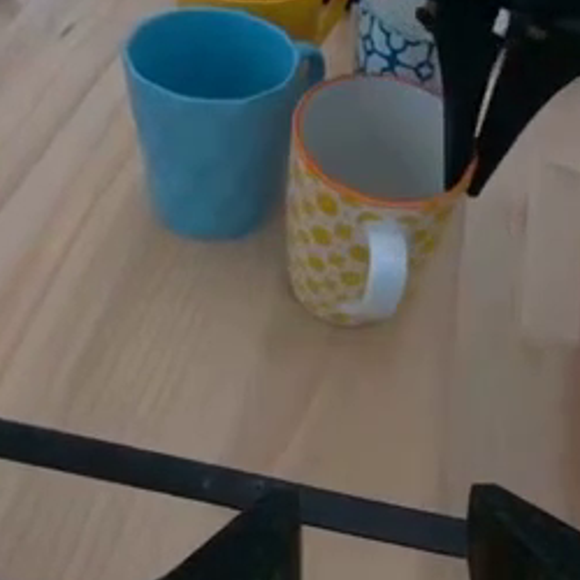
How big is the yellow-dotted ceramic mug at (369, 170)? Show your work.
True size ≈ 12.1 cm
Endpoints: (303, 304), (413, 84)
Size in the image = √((413 - 303)² + (304 - 84)²) = 246 px
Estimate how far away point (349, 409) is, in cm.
37.9
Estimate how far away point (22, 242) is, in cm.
47.5
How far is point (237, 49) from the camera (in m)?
0.41
